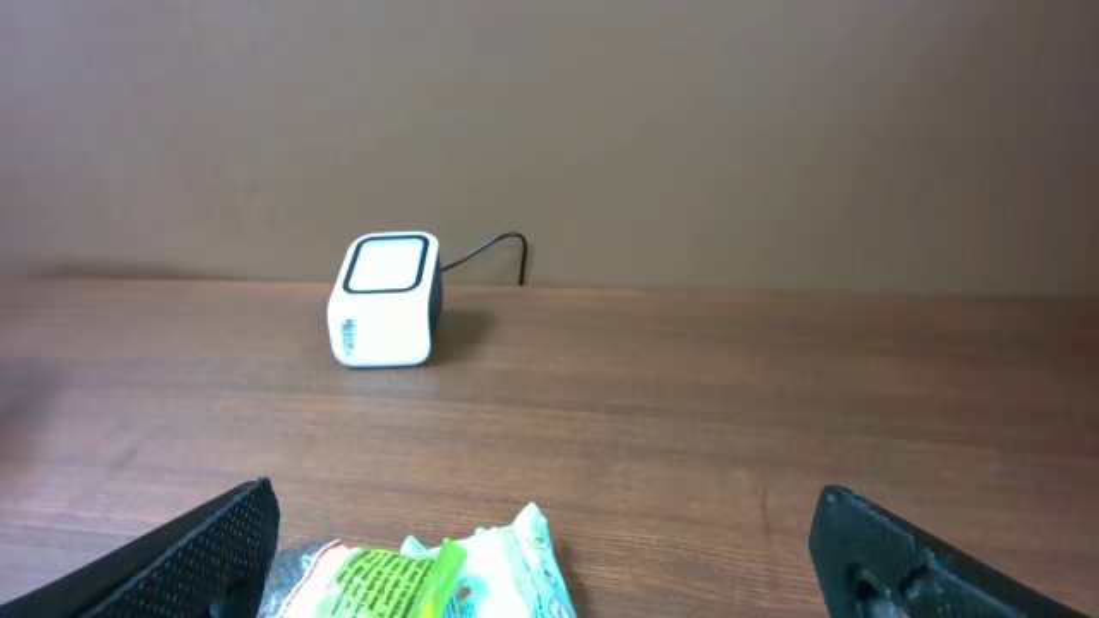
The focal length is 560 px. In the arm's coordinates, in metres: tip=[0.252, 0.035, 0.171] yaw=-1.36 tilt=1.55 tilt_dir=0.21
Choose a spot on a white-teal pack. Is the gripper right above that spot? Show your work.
White-teal pack: pixel (509, 581)
Spot straight below the gripper: below the image
Error right in the image ≈ -0.023 m
Error up in the image ≈ 0.105 m
Image right, in the arm's axes = (cos(yaw), sin(yaw)) = (cos(-1.36), sin(-1.36)) = (0.209, -0.978)
Image up, in the arm's axes = (-sin(yaw), cos(yaw)) = (0.978, 0.209)
Move = error right × image right + error up × image up = -0.023 × (0.209, -0.978) + 0.105 × (0.978, 0.209) = (0.098, 0.044) m
Goal = tip + move = (0.252, 0.035) + (0.098, 0.044) = (0.350, 0.079) m
Distance to move = √(0.098² + 0.044²) = 0.107 m
Lined up (within 0.02 m)? 0.107 ≥ 0.02, so no
